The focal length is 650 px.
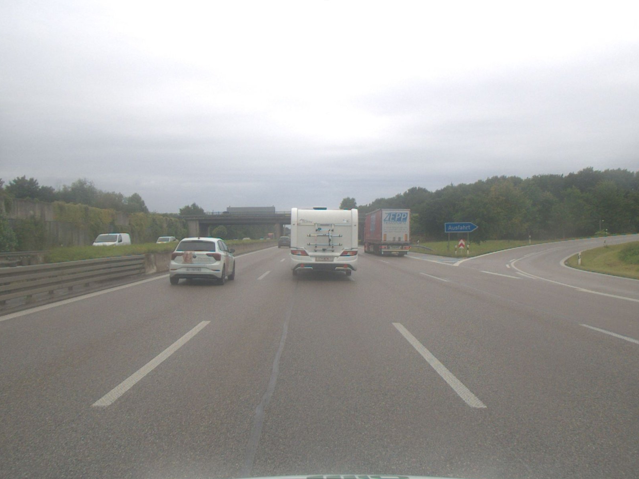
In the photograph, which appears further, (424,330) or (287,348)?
(424,330)

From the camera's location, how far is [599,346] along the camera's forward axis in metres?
9.43

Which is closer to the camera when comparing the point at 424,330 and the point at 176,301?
the point at 424,330

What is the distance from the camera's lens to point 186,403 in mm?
5981

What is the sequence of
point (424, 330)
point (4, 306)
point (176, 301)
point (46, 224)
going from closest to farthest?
point (424, 330) < point (4, 306) < point (176, 301) < point (46, 224)

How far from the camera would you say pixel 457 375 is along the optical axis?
7309 mm

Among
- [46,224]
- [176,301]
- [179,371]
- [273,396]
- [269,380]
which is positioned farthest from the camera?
[46,224]

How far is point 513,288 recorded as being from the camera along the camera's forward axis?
67.1ft

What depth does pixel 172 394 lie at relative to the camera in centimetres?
630

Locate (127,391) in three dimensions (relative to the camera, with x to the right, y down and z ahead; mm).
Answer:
(-1911, 1441, 6441)

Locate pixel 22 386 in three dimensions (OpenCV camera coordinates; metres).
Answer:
(-3.03, 1.44, 6.63)

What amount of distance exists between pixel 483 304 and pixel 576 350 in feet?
21.0

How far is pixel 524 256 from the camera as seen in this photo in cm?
5785

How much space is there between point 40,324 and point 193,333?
3000 millimetres

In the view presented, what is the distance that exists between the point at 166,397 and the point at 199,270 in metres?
12.4

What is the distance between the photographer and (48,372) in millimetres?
7268

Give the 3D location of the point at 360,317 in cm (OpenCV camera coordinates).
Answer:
(80, 145, 1257)

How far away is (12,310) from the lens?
519 inches

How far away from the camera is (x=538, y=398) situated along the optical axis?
20.7 feet

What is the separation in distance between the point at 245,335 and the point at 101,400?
430cm

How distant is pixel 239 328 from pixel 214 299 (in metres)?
5.21

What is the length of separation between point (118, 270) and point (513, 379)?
56.1ft
